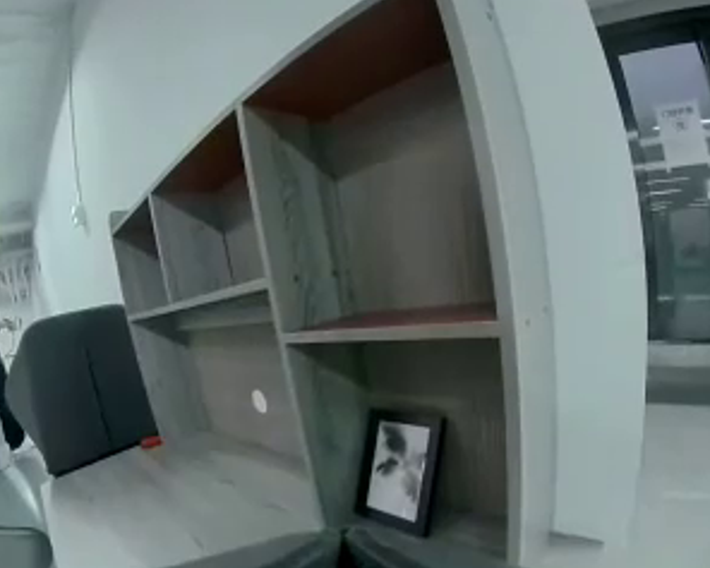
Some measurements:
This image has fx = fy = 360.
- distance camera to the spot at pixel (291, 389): 40.0 cm
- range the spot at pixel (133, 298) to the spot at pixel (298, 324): 62.2 cm
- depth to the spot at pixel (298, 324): 41.6 cm
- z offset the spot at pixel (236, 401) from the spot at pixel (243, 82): 18.8 cm
